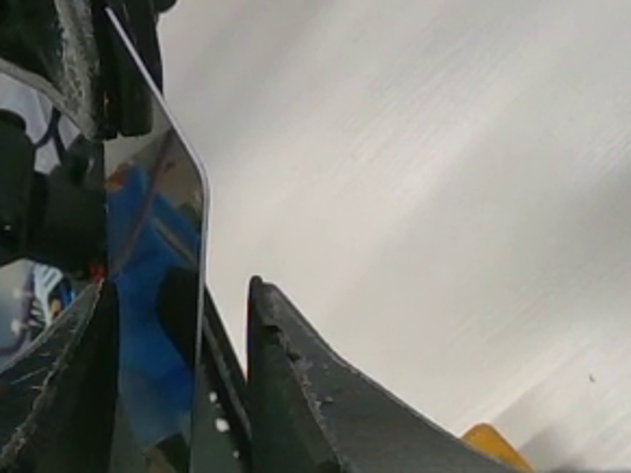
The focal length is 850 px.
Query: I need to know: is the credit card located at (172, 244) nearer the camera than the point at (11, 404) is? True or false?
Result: False.
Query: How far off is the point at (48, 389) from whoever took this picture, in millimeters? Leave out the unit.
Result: 93
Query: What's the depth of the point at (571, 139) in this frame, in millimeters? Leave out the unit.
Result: 387
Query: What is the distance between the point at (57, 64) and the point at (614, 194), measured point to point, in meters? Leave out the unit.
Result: 0.277
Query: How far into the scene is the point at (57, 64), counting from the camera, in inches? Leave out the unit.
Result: 5.9
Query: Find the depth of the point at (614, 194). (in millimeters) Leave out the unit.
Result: 368
